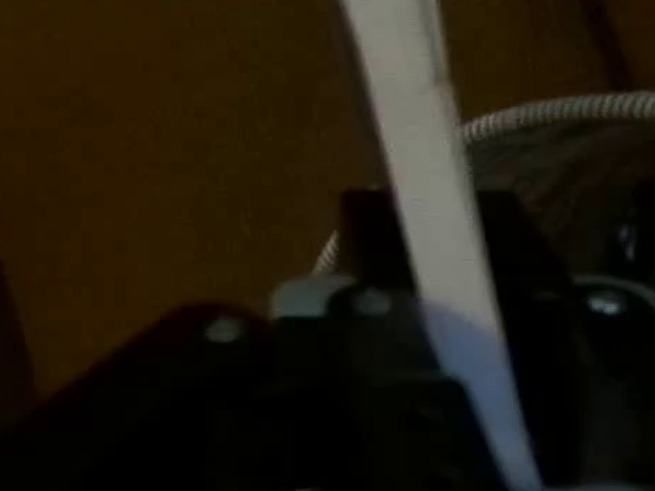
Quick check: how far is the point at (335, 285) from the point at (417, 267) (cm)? 1.2 centimetres.
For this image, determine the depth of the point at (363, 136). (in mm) 680 millimetres.
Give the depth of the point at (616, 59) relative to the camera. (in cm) 59.5 centimetres.
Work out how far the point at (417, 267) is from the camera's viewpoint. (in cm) 13.8 centimetres.
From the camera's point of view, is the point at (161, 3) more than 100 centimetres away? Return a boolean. False
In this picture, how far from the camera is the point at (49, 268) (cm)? 86.6 centimetres.
